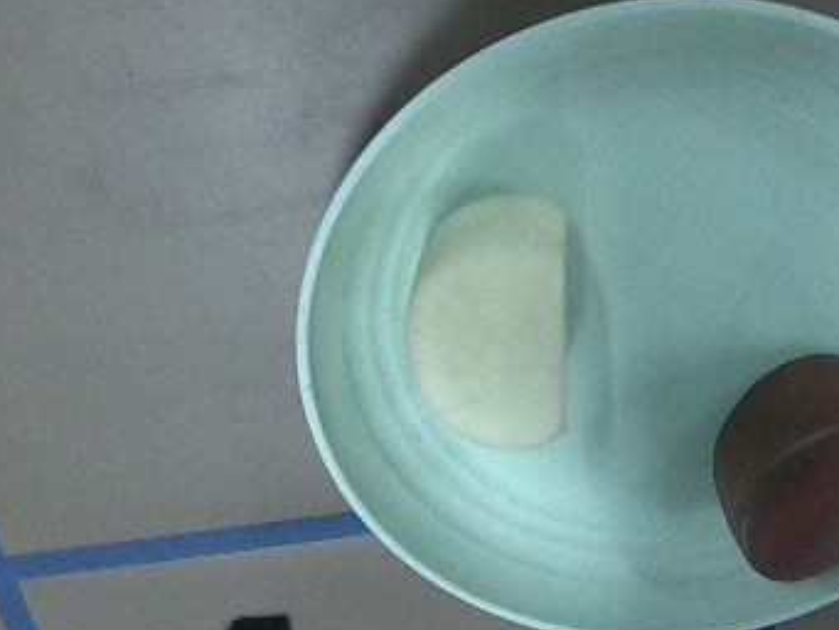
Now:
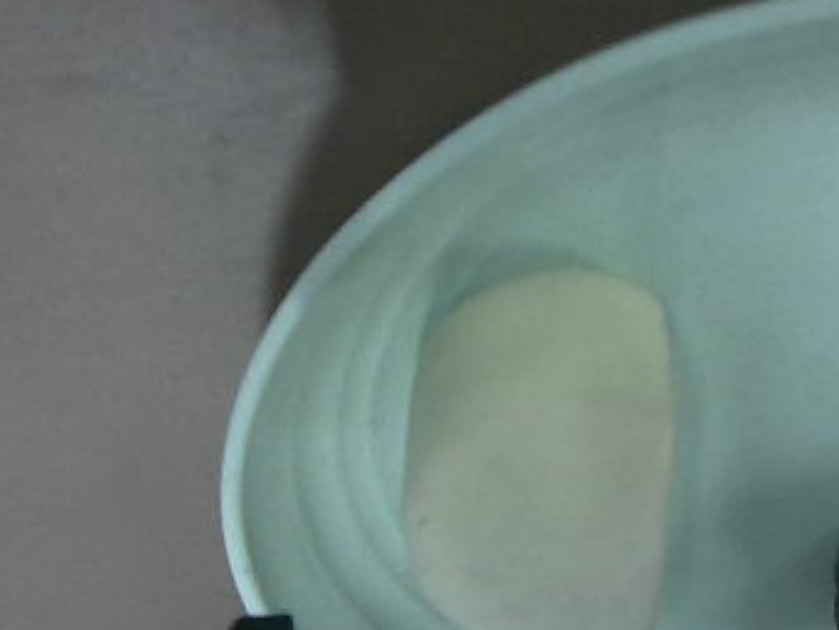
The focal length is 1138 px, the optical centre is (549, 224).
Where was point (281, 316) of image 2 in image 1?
[336, 199]
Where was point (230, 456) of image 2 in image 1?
[303, 299]
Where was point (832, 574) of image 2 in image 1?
[711, 445]
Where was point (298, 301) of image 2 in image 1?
[345, 188]
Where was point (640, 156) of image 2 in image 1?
[550, 122]
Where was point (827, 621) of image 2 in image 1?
[711, 485]
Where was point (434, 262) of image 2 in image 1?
[429, 191]
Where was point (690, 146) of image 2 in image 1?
[579, 116]
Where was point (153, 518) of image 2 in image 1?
[248, 391]
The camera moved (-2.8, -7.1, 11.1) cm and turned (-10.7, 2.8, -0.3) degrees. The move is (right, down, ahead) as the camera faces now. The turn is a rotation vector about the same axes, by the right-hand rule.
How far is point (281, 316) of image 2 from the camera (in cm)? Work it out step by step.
In image 1: (336, 199)
Lens distortion: small
Corrected for the turn = (336, 199) rotated by (10.7, -2.8, 0.3) degrees = (273, -20)
Parallax in y = -20 − 316 = -336 px
Pixels from centre = -20 − 224 = -244 px
Depth = (focal length × move down − pixels from centre × move ahead) / parallax = (1138 × (-7.1) − (-244) × 11.1) / (-336) = (-8079.8 − (-2708.4)) / (-336) = -5371.4 / (-336) = 16.0 cm
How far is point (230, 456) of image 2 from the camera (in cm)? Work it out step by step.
In image 1: (303, 299)
Lens distortion: small
Corrected for the turn = (303, 299) rotated by (10.7, -2.8, 0.3) degrees = (243, 84)
Parallax in y = 84 − 456 = -372 px
Pixels from centre = 84 − 224 = -140 px
Depth = (focal length × move down − pixels from centre × move ahead) / parallax = (1138 × (-7.1) − (-140) × 11.1) / (-372) = (-8079.8 − (-1554)) / (-372) = -6525.8 / (-372) = 17.5 cm
